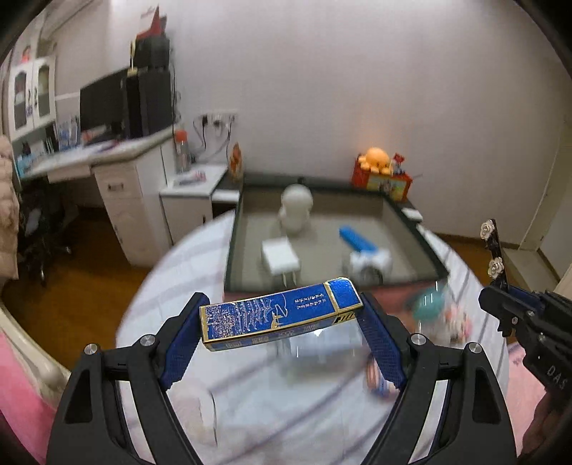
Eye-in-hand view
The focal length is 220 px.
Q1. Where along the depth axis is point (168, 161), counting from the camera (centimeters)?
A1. About 108 centimeters from the camera.

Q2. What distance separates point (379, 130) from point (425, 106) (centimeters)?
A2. They're about 40 centimeters apart.

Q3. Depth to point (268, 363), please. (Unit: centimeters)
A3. It's 19 centimeters away.

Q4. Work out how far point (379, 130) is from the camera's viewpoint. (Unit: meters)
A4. That's 1.15 meters.

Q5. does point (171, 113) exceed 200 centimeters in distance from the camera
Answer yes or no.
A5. No.

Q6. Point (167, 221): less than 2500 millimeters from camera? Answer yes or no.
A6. Yes.

